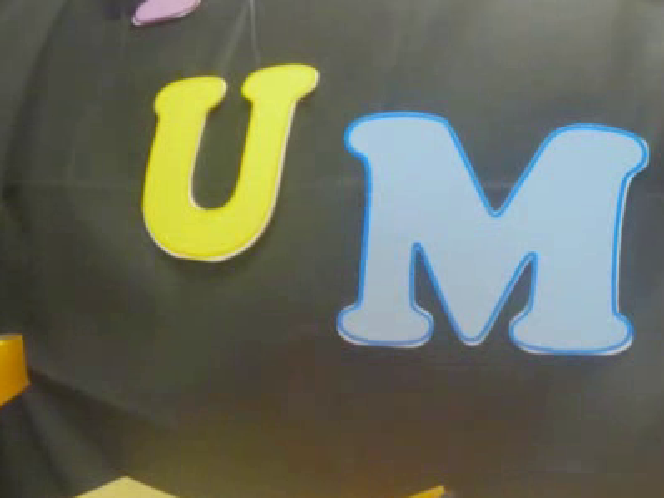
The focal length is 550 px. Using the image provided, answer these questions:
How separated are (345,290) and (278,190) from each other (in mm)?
167

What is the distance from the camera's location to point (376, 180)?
0.615m

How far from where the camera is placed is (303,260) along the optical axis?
65.1 cm

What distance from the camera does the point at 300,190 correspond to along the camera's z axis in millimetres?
668

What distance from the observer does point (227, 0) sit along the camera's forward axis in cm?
82.8

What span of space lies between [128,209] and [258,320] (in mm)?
318

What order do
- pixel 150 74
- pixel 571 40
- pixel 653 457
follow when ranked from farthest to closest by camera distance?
pixel 150 74 > pixel 571 40 > pixel 653 457

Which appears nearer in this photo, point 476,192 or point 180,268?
point 476,192

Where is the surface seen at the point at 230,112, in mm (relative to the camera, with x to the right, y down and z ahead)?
(-157, -213, 753)

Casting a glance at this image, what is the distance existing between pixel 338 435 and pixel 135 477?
41.9 cm

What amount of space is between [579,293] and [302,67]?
1.602 feet

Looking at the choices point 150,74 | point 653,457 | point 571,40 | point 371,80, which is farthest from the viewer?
point 150,74

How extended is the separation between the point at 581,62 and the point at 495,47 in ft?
0.348

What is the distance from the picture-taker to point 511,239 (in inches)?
21.44

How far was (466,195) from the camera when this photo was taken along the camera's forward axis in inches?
22.45

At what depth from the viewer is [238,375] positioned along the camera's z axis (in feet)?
2.221

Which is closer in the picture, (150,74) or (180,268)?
(180,268)

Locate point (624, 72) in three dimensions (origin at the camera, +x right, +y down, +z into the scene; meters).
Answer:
(0.312, -0.240, 0.534)

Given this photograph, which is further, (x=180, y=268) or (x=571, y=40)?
(x=180, y=268)

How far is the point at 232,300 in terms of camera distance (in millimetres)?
689

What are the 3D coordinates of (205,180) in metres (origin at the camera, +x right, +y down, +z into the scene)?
(-0.182, -0.106, 0.748)

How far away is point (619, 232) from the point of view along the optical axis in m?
0.504

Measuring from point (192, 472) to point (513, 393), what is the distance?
483mm
